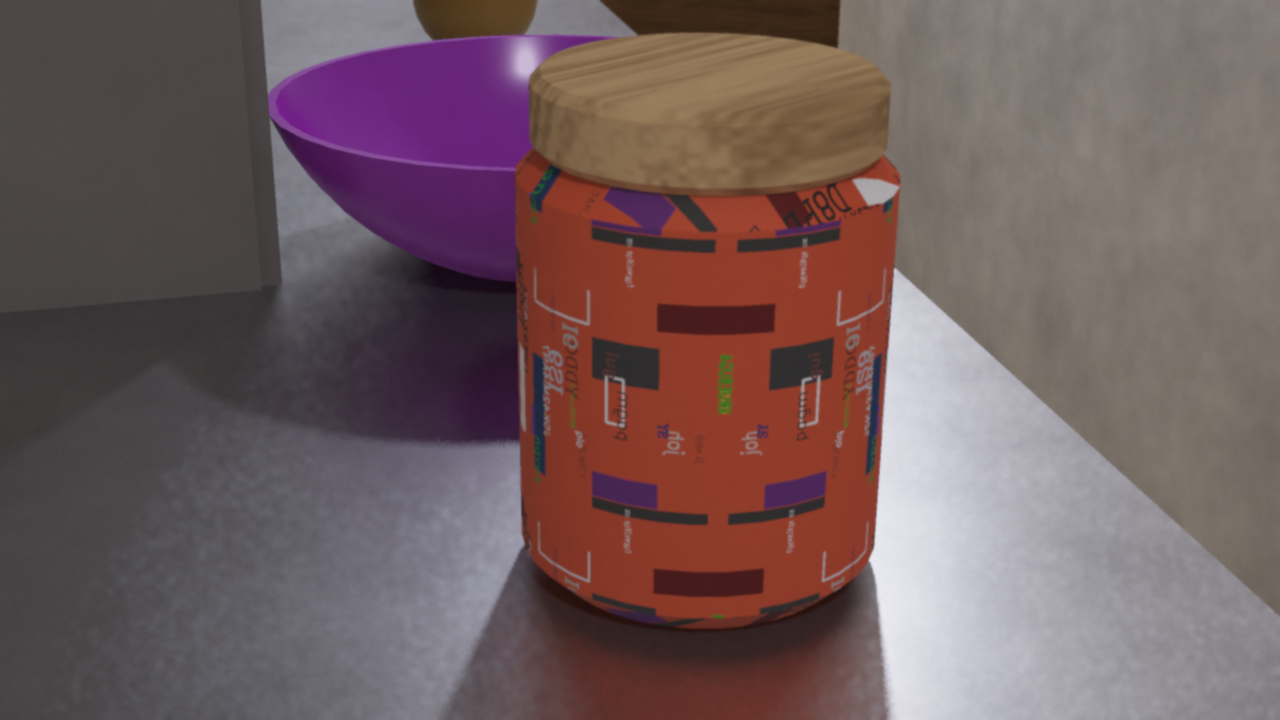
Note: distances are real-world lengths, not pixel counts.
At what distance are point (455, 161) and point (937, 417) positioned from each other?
226 millimetres

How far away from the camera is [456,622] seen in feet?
1.11

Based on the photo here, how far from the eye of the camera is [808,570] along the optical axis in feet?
1.09

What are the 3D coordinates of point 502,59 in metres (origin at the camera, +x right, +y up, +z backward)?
(-0.048, 0.106, -0.606)

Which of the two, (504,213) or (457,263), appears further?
(457,263)

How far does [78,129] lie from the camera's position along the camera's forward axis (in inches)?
18.76

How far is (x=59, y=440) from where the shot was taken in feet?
1.35

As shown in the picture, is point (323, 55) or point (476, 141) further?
point (323, 55)

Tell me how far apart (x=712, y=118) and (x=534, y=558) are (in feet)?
0.34

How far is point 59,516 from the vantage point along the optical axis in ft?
1.24

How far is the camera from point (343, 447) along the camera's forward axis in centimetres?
41.1

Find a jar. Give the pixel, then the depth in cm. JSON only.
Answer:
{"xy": [704, 322], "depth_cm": 30.6}

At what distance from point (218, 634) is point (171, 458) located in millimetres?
82

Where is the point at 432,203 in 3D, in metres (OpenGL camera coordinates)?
(-0.057, 0.043, -0.470)

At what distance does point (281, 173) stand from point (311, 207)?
43 millimetres

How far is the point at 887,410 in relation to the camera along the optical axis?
17.06 inches

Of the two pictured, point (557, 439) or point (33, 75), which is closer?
point (557, 439)

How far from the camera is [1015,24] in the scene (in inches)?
39.02
